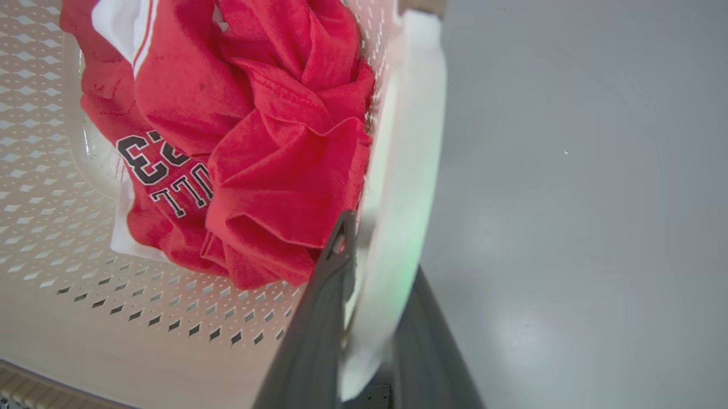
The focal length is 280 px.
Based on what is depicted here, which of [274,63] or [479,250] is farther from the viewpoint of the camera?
[479,250]

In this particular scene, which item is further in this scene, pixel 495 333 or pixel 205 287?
pixel 495 333

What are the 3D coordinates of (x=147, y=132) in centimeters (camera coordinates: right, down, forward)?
(-13.5, -4.3, 17.5)

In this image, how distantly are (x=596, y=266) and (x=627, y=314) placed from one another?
74 millimetres

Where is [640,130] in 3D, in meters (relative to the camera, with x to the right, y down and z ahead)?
(0.247, -0.062, 0.239)

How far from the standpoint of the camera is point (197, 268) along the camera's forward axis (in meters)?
0.177

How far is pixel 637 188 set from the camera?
25.7 centimetres

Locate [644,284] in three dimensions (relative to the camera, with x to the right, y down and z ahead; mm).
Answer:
(301, 89, 287)

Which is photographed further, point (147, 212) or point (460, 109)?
point (460, 109)

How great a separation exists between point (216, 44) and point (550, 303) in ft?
1.236

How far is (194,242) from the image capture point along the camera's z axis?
0.568 feet

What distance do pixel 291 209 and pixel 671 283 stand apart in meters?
0.400

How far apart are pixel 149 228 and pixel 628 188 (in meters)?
0.400

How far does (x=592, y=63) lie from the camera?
8.91 inches

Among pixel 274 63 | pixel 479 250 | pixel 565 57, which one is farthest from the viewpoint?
pixel 479 250

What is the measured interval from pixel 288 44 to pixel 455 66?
150 millimetres

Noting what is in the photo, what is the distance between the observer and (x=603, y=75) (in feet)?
0.749

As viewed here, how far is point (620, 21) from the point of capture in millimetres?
212

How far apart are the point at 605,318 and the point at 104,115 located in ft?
1.597

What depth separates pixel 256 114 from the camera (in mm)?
156

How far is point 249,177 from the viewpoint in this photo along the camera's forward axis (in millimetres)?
144

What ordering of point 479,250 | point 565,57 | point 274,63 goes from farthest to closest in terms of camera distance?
point 479,250 → point 565,57 → point 274,63

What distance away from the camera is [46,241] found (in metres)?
0.185
